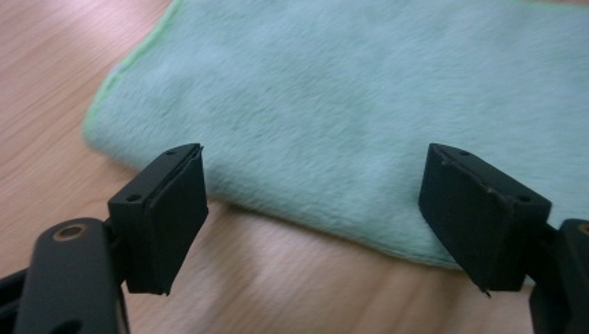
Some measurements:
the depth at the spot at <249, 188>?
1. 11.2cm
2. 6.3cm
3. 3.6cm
1

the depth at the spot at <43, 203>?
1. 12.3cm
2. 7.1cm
1

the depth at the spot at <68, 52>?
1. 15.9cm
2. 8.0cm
1

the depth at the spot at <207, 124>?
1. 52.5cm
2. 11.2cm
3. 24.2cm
2

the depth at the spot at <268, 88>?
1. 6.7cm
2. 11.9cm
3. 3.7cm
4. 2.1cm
2

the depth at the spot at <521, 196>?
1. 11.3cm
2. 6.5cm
2

